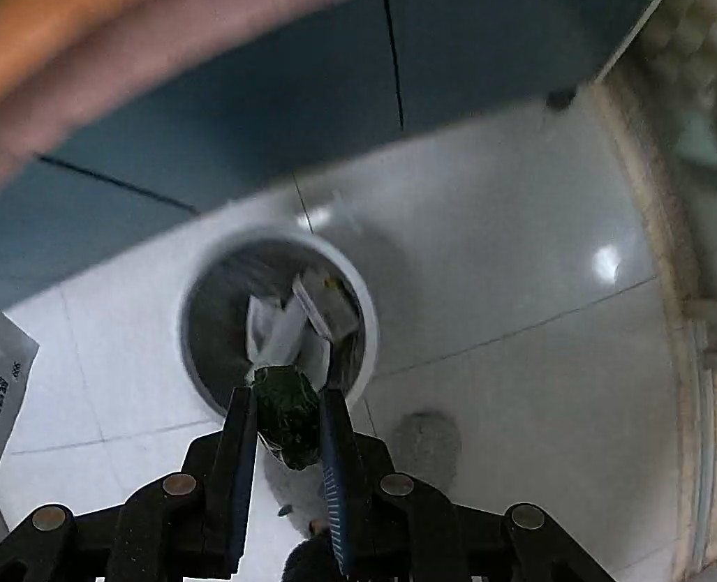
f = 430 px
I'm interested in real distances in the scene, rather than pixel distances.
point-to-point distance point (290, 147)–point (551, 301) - 491 mm.
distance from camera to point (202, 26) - 186 mm.
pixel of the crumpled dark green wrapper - (287, 412)
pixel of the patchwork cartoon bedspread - Not in view.
